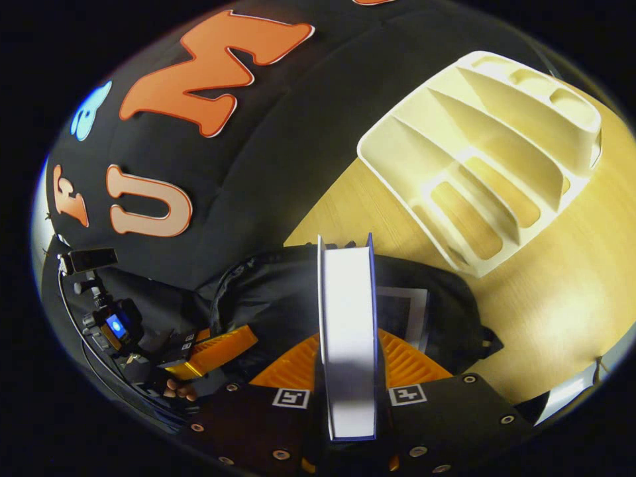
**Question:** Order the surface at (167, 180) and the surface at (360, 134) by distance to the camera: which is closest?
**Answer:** The surface at (167, 180).

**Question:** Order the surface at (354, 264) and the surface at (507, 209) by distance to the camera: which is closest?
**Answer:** The surface at (354, 264).

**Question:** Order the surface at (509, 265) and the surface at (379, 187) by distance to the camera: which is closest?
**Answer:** The surface at (509, 265).

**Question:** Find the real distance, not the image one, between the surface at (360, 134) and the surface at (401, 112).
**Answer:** 29.5 cm.

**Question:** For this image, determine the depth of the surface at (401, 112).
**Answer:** 23.1 cm.

